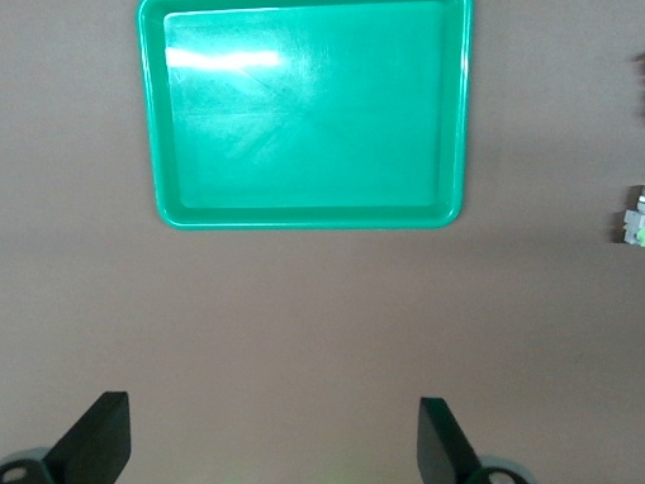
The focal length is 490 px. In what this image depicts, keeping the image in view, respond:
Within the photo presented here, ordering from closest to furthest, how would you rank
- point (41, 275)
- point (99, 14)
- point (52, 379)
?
point (99, 14) → point (41, 275) → point (52, 379)

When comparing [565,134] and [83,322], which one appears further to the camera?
[83,322]

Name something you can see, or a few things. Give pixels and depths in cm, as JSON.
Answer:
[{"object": "green tray", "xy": [309, 100], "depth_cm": 53.1}]

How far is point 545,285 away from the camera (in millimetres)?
582

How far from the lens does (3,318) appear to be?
626 millimetres

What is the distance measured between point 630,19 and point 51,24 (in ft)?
1.977

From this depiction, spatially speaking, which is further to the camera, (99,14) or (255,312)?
(255,312)

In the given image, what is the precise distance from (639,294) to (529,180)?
7.65 inches

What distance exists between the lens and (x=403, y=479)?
0.671 metres

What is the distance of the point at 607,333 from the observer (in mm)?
596

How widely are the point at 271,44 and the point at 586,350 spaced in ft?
1.681

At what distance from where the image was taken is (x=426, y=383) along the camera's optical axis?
24.64 inches

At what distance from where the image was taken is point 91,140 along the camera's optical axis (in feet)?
1.816

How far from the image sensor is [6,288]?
61.4 cm

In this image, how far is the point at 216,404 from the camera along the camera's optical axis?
2.133 feet

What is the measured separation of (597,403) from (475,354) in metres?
0.169

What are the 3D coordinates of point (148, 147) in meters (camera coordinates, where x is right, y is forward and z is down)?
(-0.199, 0.554, -0.108)

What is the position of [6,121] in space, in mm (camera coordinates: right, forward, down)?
(-365, 551, -140)
